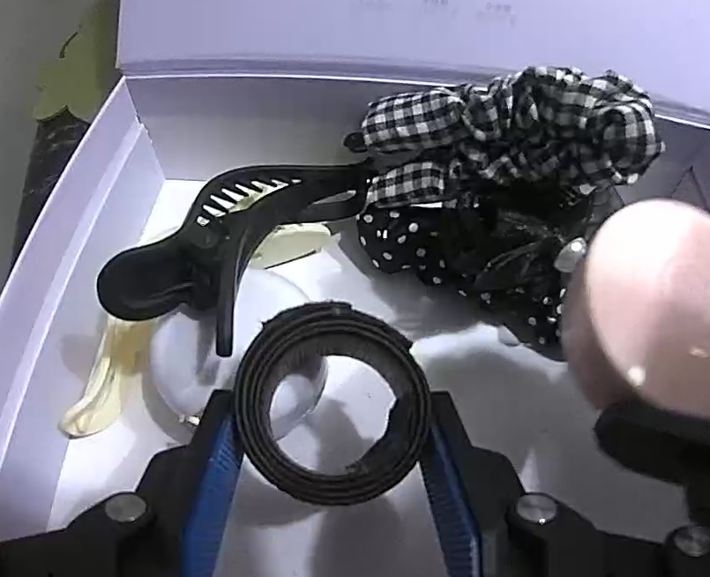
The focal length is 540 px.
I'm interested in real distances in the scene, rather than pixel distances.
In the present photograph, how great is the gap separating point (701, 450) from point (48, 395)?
16.8 centimetres

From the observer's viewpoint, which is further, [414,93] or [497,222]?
[414,93]

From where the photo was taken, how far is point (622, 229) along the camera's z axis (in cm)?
10.4

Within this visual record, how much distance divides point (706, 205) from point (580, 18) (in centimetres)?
8.3

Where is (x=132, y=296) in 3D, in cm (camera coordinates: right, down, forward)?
(-5.4, 0.2, 12.3)

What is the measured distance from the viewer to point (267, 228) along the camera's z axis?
166 mm

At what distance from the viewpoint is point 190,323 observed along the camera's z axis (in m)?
0.14

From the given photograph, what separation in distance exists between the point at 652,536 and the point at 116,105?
23.6cm

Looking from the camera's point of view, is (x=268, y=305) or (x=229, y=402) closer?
(x=229, y=402)

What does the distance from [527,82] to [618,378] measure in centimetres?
8.8

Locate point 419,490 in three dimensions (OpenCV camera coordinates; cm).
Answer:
(2.0, 6.1, 15.6)

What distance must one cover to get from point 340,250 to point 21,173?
14.62 inches

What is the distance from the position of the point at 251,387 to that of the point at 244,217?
0.06 metres

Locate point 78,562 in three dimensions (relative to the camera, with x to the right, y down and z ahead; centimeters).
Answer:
(-3.9, 4.0, 6.3)

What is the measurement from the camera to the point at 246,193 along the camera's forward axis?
159 mm

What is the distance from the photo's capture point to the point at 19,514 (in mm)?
128

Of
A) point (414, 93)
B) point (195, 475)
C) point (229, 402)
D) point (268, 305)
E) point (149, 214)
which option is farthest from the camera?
point (149, 214)

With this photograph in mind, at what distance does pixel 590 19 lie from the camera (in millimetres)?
156

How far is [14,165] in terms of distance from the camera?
0.40m

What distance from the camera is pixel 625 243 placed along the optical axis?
103 mm

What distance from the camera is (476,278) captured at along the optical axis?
0.502 feet

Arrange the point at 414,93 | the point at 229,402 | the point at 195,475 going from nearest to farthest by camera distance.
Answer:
the point at 195,475
the point at 229,402
the point at 414,93

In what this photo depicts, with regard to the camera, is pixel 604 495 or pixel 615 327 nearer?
pixel 615 327
